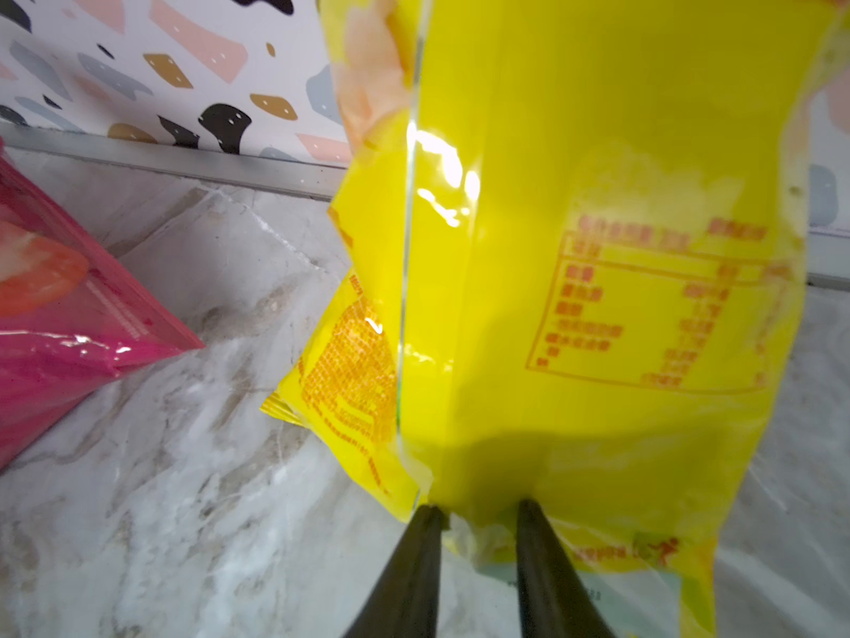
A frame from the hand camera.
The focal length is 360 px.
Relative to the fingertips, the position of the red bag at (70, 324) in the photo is higher.
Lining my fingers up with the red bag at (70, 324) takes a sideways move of 0.154 metres to the left.
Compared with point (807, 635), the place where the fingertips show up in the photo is higher.
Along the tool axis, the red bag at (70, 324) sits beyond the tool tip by 0.054 metres.
